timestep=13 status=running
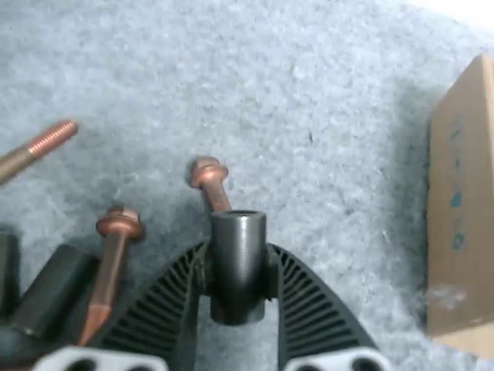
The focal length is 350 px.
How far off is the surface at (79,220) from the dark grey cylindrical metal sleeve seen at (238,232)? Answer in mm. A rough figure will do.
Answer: about 91 mm
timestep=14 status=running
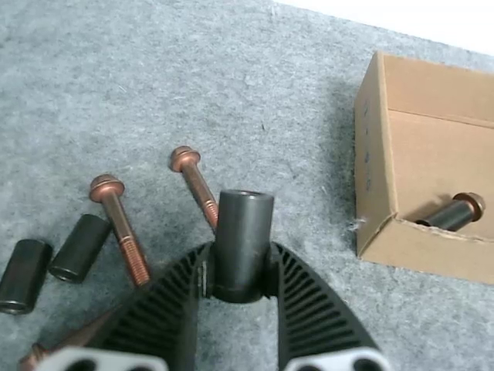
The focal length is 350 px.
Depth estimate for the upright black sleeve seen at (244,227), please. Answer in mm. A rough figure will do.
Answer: about 121 mm
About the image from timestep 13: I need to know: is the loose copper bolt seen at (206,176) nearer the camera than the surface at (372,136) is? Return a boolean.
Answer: true
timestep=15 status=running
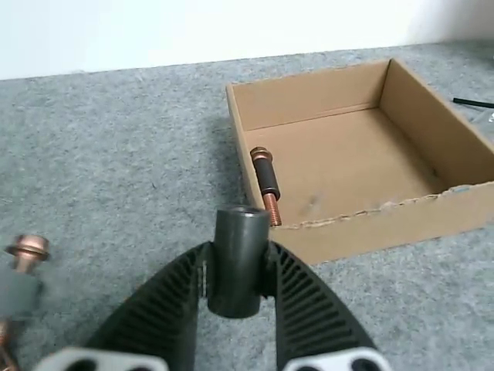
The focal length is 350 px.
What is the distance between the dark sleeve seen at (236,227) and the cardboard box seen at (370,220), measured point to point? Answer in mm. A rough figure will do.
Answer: about 117 mm
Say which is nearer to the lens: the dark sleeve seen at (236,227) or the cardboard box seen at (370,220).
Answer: the dark sleeve
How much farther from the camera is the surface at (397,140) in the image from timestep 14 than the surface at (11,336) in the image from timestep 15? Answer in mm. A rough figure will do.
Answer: 78 mm
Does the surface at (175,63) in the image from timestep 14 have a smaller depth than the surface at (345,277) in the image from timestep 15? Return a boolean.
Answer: false
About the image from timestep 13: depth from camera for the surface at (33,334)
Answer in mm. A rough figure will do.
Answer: about 124 mm
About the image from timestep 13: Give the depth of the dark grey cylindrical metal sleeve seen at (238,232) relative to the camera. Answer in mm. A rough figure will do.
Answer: about 111 mm
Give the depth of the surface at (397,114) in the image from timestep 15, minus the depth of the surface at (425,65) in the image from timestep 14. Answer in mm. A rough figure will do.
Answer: 47 mm
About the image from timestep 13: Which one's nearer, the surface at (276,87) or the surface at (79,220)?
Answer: the surface at (79,220)
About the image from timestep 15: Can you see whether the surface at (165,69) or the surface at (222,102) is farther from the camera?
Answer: the surface at (165,69)
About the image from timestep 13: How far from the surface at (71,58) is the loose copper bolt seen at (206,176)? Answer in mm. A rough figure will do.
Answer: about 126 mm
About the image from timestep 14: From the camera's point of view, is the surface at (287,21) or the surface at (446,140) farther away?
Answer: the surface at (287,21)
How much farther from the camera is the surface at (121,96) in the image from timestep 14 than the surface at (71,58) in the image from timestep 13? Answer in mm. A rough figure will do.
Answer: 60 mm
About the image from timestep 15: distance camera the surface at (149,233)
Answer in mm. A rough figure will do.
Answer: about 250 mm
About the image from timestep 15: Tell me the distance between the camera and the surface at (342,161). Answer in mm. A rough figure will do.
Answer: about 289 mm
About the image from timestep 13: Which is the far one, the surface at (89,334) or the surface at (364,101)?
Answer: the surface at (364,101)
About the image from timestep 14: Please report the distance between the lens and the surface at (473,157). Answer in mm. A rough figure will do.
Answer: about 277 mm
